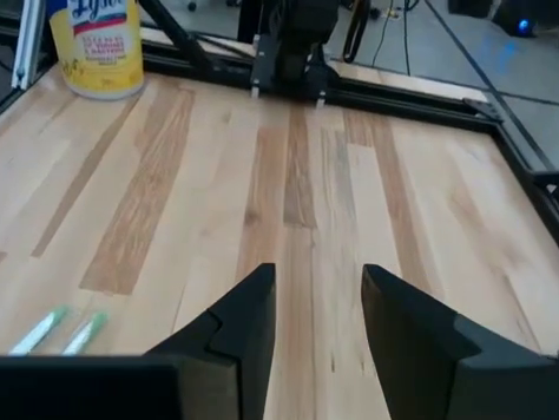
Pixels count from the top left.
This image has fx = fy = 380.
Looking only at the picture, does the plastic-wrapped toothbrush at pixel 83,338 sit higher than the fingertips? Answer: no
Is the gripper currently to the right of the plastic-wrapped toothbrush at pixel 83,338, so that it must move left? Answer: yes
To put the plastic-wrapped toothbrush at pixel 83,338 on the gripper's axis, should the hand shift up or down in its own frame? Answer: down
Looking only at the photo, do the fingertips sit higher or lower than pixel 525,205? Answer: lower
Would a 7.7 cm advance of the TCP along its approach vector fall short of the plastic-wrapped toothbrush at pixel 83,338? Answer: yes
